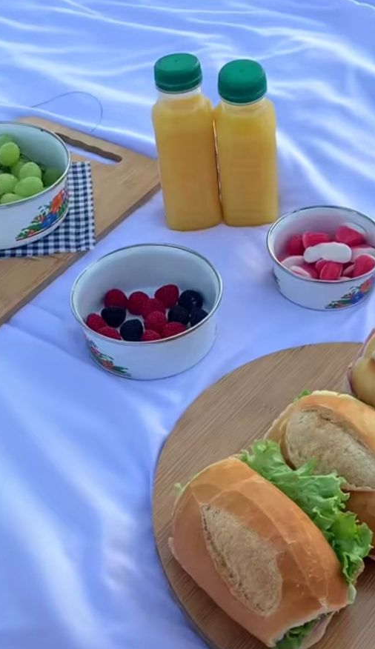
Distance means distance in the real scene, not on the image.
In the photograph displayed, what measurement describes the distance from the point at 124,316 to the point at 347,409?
26 cm

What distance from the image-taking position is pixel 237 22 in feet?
4.08

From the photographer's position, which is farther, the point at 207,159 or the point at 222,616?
the point at 207,159

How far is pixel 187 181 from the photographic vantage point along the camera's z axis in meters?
0.86

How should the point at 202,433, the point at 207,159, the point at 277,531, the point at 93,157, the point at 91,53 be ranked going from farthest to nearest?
the point at 91,53 > the point at 93,157 > the point at 207,159 > the point at 202,433 > the point at 277,531

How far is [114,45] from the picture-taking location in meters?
1.25

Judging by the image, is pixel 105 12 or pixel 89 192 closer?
pixel 89 192

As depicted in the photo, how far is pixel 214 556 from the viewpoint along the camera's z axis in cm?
54

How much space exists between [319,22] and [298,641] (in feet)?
2.96

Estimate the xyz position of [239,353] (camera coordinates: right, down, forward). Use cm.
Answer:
(4, 2, 77)

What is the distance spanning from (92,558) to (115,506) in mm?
45

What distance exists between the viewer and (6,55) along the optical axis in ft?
4.09

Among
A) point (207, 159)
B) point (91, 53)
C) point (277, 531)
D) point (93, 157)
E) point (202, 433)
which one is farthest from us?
point (91, 53)

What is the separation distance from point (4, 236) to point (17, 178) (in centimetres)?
6

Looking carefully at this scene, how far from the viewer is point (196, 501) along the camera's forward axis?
1.82ft

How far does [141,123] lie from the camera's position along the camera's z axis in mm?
1065

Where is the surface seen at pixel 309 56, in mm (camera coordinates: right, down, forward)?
(154, -338, 1134)

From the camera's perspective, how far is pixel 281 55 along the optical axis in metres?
1.15

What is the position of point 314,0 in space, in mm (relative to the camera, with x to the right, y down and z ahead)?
(175, -447, 1238)

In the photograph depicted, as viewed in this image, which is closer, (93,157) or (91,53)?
(93,157)

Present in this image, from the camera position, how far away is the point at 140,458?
2.28 ft

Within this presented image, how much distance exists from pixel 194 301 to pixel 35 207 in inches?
7.3

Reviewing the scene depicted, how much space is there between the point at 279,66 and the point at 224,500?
74cm
